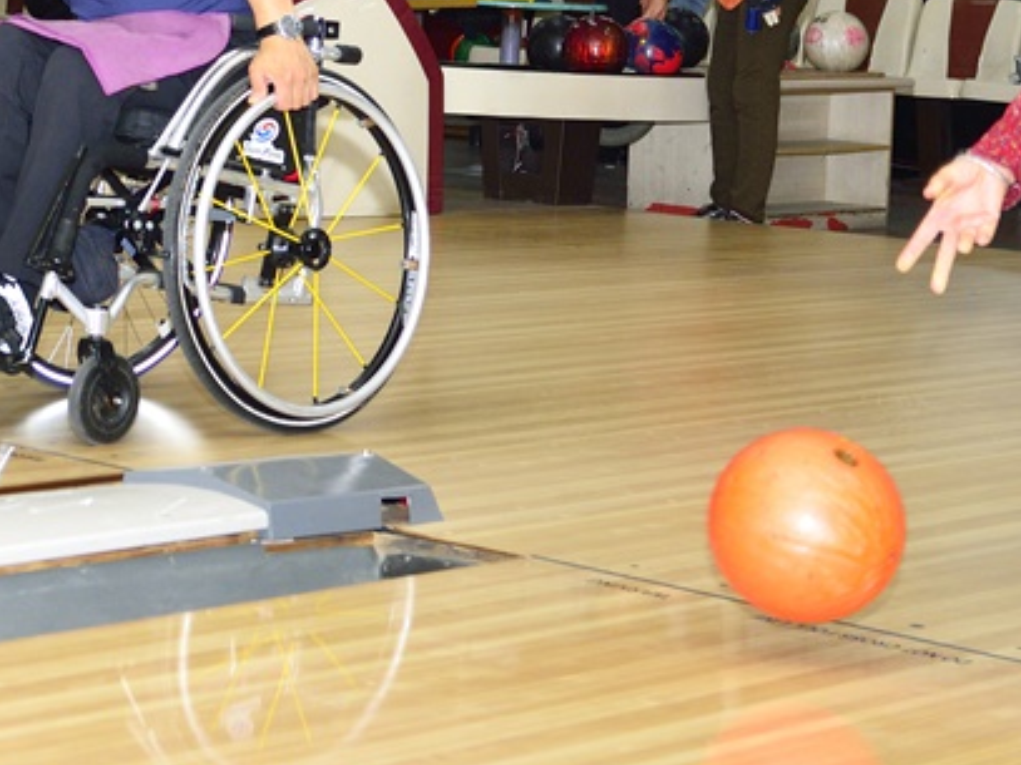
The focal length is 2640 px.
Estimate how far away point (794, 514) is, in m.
2.787
